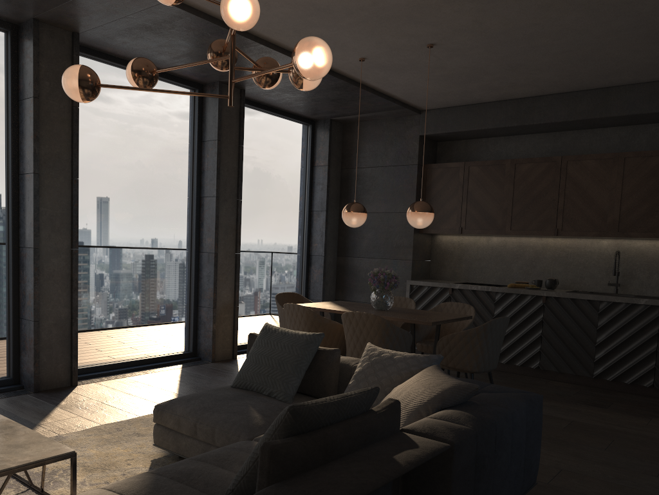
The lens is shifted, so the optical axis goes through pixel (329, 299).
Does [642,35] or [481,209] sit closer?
[642,35]

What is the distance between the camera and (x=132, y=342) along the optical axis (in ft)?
19.0

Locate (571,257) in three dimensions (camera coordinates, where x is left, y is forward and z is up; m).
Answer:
(-2.77, 6.49, 0.48)

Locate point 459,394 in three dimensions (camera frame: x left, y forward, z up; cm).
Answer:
(-62, 269, -45)

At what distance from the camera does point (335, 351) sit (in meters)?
3.52

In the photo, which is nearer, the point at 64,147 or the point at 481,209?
the point at 64,147

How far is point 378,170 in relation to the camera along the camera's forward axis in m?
7.46

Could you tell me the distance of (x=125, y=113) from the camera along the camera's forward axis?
216 inches

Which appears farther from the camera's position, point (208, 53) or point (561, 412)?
point (561, 412)

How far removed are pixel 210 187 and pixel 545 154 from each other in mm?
3865

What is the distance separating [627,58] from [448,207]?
2.57 m

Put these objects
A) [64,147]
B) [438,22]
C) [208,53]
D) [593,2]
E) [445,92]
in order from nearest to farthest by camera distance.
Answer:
[208,53] < [593,2] < [438,22] < [64,147] < [445,92]

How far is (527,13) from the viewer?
13.4 feet

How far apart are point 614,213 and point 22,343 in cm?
579

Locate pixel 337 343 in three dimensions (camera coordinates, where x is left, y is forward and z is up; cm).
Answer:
(-7, 480, -37)

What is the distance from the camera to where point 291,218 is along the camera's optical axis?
7.51 meters

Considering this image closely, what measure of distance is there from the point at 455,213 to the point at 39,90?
4600mm

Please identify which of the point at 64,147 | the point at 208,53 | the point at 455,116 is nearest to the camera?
the point at 208,53

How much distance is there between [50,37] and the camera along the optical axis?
4.61 metres

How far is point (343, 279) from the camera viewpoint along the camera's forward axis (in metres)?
7.88

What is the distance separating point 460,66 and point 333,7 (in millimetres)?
1670

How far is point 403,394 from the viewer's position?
289 cm

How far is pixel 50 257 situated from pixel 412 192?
4.26m
